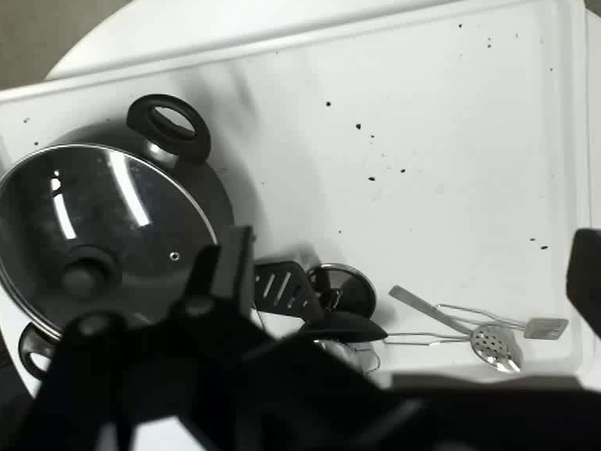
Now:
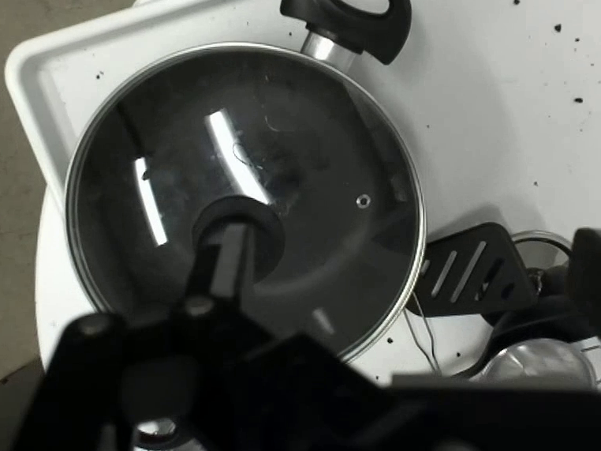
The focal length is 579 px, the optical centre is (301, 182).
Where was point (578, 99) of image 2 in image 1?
[371, 178]
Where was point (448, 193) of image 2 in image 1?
[275, 231]
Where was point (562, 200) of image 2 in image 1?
[359, 245]
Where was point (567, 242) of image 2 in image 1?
[360, 274]
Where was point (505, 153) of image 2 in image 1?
[318, 208]
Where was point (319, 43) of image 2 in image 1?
[152, 146]
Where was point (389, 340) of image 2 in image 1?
hidden
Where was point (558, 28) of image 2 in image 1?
[358, 126]
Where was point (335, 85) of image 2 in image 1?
[159, 181]
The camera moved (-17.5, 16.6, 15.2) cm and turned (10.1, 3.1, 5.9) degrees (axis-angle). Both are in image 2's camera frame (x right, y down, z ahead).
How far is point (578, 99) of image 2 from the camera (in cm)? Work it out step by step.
Match in image 1: (371, 178)
Lens distortion: small
Without the rotation = (371, 178) rotated by (-10.1, -3.1, -5.9) degrees = (345, 275)
Parallax in x = 345 - 578 = -233 px
Pixels from centre = 345 - 301 = 44 px
Depth = (focal length * move right - pixels from centre * move ahead) / parallax = (579 * (-17.5) - 44 * 15.2) / (-233) = (-10132.5 - 668.8) / (-233) = -10801.3 / (-233) = 46.4 cm
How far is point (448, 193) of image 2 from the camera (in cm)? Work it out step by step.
Match in image 1: (275, 231)
Lens distortion: small
Without the rotation = (275, 231) rotated by (-10.1, -3.1, -5.9) degrees = (253, 341)
Parallax in x = 253 - 448 = -195 px
Pixels from centre = 253 - 301 = -48 px
Depth = (focal length * move right - pixels from centre * move ahead) / parallax = (579 * (-17.5) - (-48) * 15.2) / (-195) = (-10132.5 - (-729.6)) / (-195) = -9402.9 / (-195) = 48.2 cm
